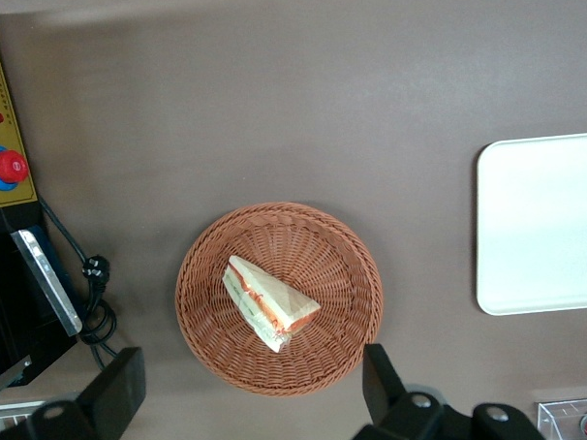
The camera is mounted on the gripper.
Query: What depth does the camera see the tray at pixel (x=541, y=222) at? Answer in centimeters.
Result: Roughly 54.9 centimeters.
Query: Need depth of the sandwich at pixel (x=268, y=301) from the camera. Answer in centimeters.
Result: 47.9 centimeters.
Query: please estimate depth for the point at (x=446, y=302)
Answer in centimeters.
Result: It's about 57.9 centimeters away.
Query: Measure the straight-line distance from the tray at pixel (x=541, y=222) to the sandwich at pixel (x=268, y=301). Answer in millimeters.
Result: 421 millimeters
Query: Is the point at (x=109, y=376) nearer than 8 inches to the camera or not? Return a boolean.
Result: True
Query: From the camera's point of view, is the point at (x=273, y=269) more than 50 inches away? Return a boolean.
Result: False
